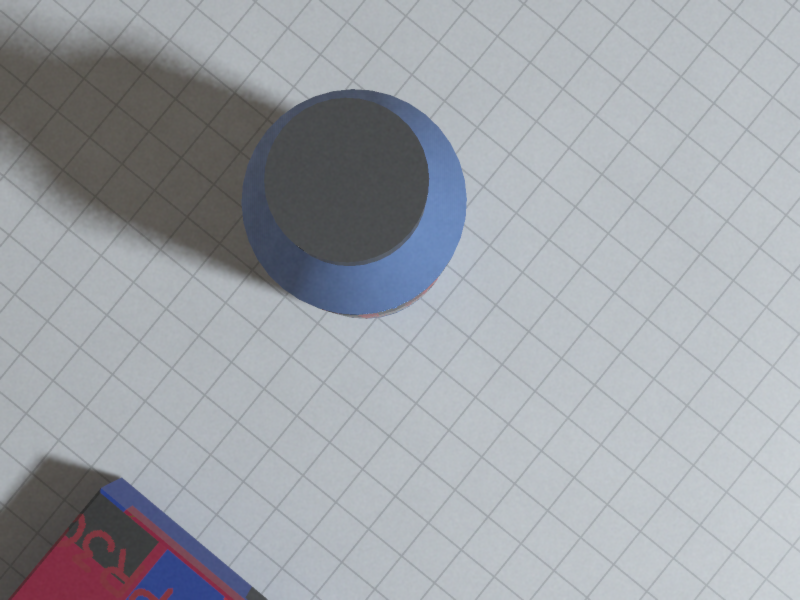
How much depth separates the bottle at column 354, row 203 from the point at column 132, row 511?
A) 25 millimeters
B) 49 millimeters
C) 96 millimeters
C
How much depth separates the point at column 360, row 263 from the point at column 114, row 537?
A) 86 millimeters
B) 48 millimeters
A
How much depth separates the point at column 349, row 92 from the point at column 523, row 481?
A) 50 millimeters
B) 84 millimeters
B
Please tell me the depth of the point at column 15, row 71 as seen from the camera.
A) 352 millimeters
B) 734 millimeters
A
Could you work out the distance between the point at column 15, row 71 and the bottle at column 354, row 203?
A) 254 millimeters
B) 164 millimeters
B
